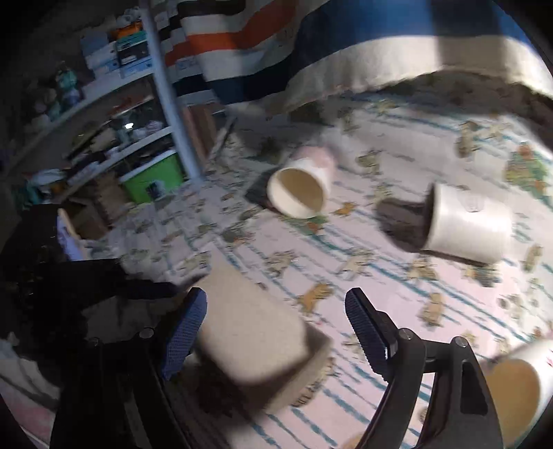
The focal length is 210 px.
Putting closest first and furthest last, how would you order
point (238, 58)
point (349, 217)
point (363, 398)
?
point (363, 398) < point (349, 217) < point (238, 58)

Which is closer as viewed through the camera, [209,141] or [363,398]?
[363,398]

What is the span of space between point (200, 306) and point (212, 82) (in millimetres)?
473

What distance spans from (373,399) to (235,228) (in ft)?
0.93

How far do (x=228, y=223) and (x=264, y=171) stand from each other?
200 millimetres

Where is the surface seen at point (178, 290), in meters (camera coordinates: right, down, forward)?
(-0.126, 0.074, 0.245)

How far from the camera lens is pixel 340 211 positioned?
0.30 metres

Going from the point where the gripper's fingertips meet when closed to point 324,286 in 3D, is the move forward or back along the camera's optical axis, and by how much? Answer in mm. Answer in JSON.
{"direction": "forward", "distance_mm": 82}

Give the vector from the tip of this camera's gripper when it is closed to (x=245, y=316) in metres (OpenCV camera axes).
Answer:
(-0.021, 0.018, 0.000)

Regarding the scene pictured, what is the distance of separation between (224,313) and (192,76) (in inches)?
28.95

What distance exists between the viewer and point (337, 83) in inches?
7.25

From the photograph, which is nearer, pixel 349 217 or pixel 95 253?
pixel 349 217

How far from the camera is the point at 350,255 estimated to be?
234 millimetres

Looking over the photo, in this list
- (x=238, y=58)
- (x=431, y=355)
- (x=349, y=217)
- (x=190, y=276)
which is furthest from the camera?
(x=238, y=58)

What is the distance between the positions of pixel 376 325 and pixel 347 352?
0.320ft

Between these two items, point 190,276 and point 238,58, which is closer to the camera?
point 190,276

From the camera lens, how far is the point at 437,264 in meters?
0.19

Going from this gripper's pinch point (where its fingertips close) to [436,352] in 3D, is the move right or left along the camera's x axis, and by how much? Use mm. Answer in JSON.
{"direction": "right", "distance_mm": 62}

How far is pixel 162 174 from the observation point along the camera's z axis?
4.022ft

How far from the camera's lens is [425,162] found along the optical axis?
0.756 ft

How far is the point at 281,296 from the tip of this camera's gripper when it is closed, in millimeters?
89

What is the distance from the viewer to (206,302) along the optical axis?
0.367ft

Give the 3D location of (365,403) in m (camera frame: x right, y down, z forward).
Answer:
(0.068, 0.131, 0.112)

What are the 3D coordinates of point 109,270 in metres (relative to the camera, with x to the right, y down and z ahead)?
(-0.162, 0.036, 0.156)

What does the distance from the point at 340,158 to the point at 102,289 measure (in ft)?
1.25

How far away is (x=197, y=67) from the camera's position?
49.8 centimetres

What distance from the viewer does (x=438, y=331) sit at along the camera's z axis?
13.7 centimetres
